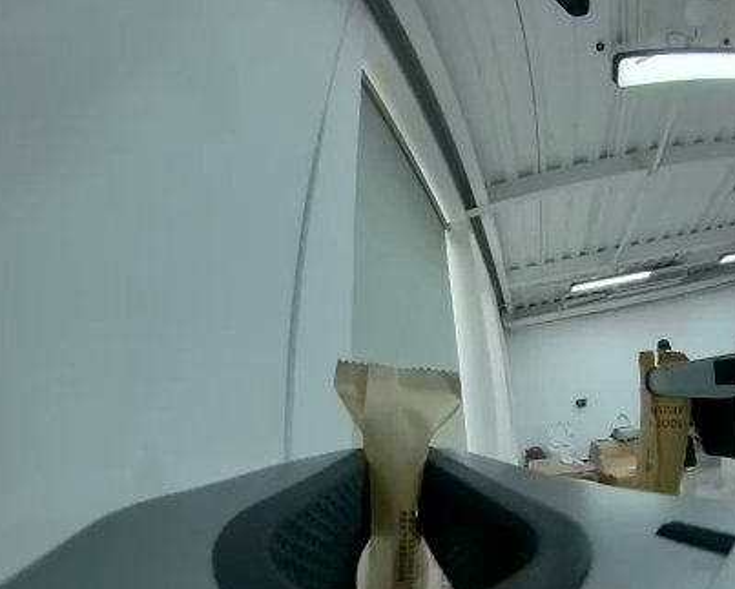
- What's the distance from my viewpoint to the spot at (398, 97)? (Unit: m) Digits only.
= 1.28
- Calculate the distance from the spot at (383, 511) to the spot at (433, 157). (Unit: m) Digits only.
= 1.89
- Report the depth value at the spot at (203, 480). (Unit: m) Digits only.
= 0.15
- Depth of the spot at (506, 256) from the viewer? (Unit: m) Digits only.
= 3.41
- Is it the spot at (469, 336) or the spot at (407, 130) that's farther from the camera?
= spot at (469, 336)
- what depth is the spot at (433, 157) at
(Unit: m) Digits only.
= 1.66
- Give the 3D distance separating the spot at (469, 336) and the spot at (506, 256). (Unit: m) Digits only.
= 2.01
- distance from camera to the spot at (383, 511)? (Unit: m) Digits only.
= 0.09
